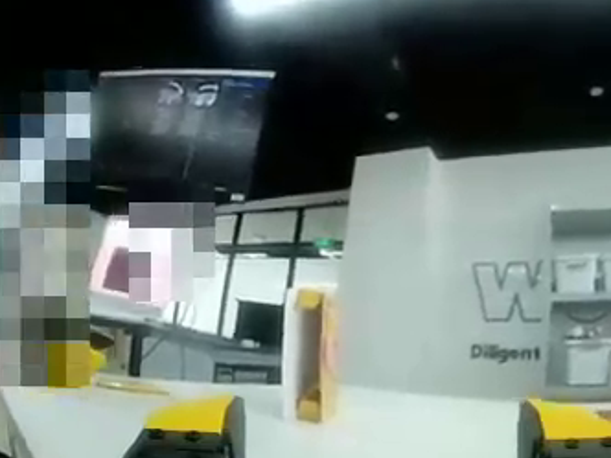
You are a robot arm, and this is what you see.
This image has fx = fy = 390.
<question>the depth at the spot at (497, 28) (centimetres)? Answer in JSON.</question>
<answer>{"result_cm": 190}</answer>
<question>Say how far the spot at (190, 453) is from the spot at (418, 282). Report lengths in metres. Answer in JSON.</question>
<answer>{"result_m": 2.90}</answer>
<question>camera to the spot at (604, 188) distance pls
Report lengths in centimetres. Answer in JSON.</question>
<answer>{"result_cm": 220}</answer>
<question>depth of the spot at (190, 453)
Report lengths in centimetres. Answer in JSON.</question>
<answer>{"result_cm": 8}</answer>
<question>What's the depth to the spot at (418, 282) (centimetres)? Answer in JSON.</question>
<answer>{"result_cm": 282}</answer>
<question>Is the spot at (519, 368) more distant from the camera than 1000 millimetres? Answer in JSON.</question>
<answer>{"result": true}</answer>
